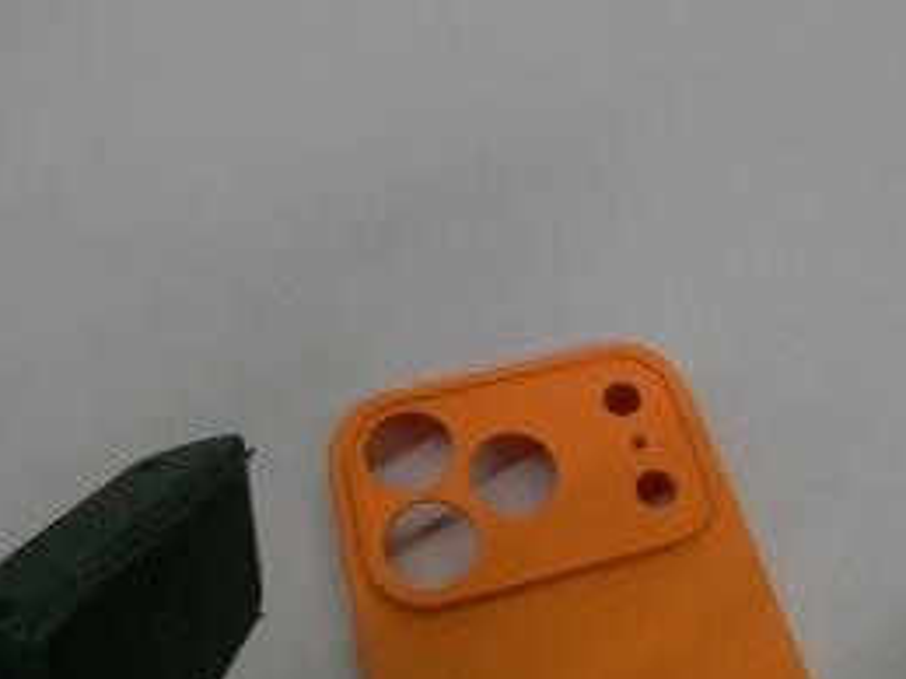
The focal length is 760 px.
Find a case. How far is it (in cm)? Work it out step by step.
Location: (568, 628)
Opposite edges: (362, 665), (767, 584)
Apparent span = sqrt((767 - 362)^2 + (665 - 584)^2) = 413 px
True span: about 7.4 cm
Depth = focal length * true span / apparent span = 760 * 7.4 / 413 = 13.6 cm
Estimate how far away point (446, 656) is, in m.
0.132
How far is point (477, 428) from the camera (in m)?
0.151
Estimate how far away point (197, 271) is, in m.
0.180
